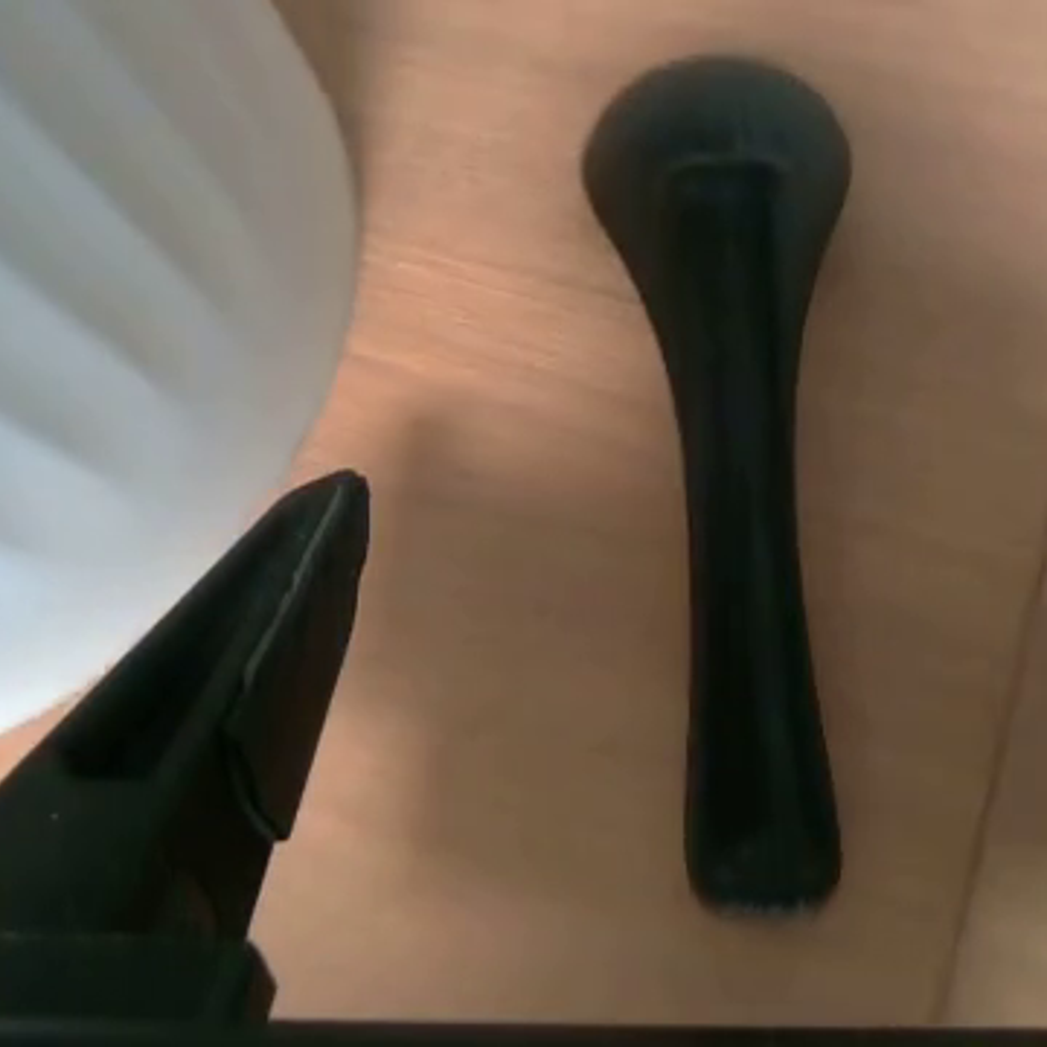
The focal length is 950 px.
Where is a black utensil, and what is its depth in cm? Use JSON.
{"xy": [722, 463], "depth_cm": 15.1}
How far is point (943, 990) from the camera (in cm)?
13.7
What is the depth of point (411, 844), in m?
0.145
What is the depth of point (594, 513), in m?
0.160
